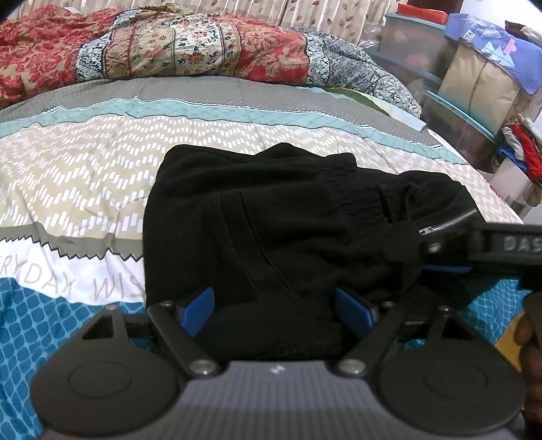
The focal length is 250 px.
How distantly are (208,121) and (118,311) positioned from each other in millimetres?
361

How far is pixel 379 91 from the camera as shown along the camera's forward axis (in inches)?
29.08

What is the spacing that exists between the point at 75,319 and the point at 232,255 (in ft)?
0.381

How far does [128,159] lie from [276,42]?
1.890ft

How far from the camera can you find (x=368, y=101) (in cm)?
71.3

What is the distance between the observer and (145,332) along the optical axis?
0.268ft

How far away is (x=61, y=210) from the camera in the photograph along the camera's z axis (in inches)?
6.38

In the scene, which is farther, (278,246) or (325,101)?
(325,101)

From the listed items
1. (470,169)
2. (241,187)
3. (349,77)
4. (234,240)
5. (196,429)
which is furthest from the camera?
(349,77)

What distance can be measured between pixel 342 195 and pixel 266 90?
502 mm

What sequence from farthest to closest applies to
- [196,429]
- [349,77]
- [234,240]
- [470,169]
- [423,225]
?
[349,77]
[470,169]
[423,225]
[234,240]
[196,429]

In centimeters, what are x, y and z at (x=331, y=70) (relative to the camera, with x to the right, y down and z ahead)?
(16.7, -51.4, 66.7)

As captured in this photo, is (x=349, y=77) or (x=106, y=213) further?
(x=349, y=77)

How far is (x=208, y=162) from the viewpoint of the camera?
208 mm

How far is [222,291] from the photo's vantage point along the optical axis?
0.147m

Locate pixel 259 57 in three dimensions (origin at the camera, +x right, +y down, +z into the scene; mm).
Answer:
(-50, -476, 563)

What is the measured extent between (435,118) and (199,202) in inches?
41.59

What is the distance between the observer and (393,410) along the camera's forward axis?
0.042 metres

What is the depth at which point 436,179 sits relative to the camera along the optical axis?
289 millimetres

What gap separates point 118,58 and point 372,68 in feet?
2.712

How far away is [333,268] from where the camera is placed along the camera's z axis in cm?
16.2

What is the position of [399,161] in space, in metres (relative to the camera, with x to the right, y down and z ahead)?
(0.231, -0.136, 0.428)

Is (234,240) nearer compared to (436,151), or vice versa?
(234,240)
